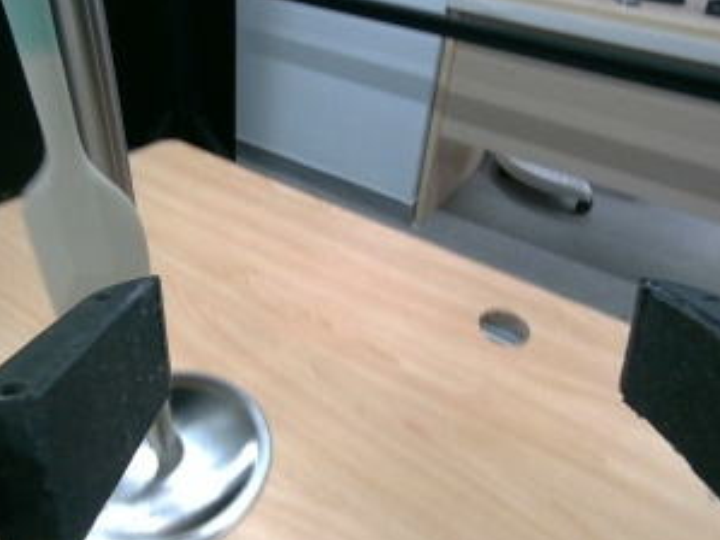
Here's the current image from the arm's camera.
Estimate how far pixel <477, 68> lies from pixel <335, 15> in the physical scene.
a) 0.29 m
b) 0.45 m
c) 0.70 m
b
What depth would a depth sensor at the camera report for pixel <335, 15>?
a) 1.52 m
b) 0.79 m
a
At what distance from the camera does pixel <477, 68> appear?
a) 2.96 m
b) 1.41 m
b
Let me know the depth of pixel <374, 232>.
a) 1.28 m
b) 0.62 m
b
Relative to the camera, is pixel <345, 30> nearer than pixel <685, 225>?
a) Yes
b) No
a
Estimate, in the real 3D scene, the distance from pixel <374, 232> to pixel <615, 32>.
a) 0.93 m
b) 1.76 m
c) 0.49 m
a
depth check: pixel <615, 32> vs pixel <701, 230>, which is farther
a) pixel <701, 230>
b) pixel <615, 32>
a
Next, the distance between pixel <701, 230> and pixel <685, 225>.
a) 0.03 m
b) 0.11 m
c) 0.06 m
c
